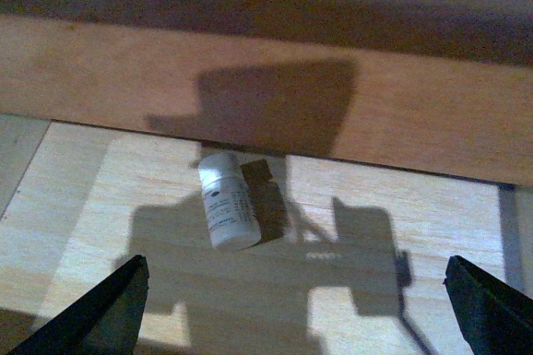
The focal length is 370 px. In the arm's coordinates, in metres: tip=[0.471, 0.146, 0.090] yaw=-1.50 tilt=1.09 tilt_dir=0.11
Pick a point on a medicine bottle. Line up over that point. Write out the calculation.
Medicine bottle: pixel (234, 230)
Spot straight below the gripper: (292, 350)
Offset right in the image ≈ -0.031 m
Offset up in the image ≈ 0.056 m
Image right, in the arm's axes = (cos(yaw), sin(yaw)) = (cos(-1.50), sin(-1.50)) = (0.071, -0.997)
Image up, in the arm's axes = (-sin(yaw), cos(yaw)) = (0.997, 0.071)
Move = offset right · image right + offset up · image up = -0.031 · (0.071, -0.997) + 0.056 · (0.997, 0.071) = (0.054, 0.035) m
Target = tip + move = (0.471, 0.146) + (0.054, 0.035) = (0.525, 0.181) m
Distance to move = √(0.054² + 0.035²) = 0.064 m
Lined up to begin with (within 0.02 m)? 0.064 ≥ 0.02, so no
